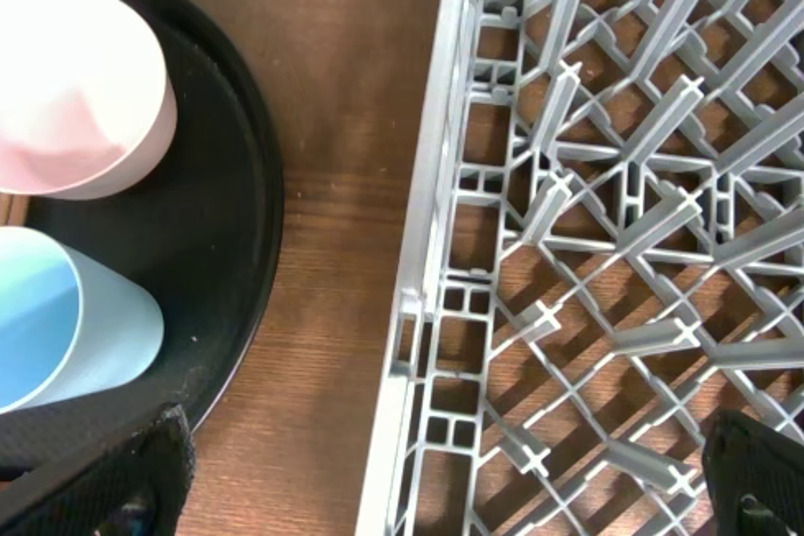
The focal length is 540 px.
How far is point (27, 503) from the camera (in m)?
0.06
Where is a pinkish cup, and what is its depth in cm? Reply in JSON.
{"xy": [48, 94], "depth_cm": 32.2}
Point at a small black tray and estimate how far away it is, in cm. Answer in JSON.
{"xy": [184, 232], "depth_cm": 31.1}
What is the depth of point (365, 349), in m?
0.29
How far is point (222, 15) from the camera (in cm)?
35.3
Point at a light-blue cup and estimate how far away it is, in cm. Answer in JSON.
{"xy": [41, 329], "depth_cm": 26.9}
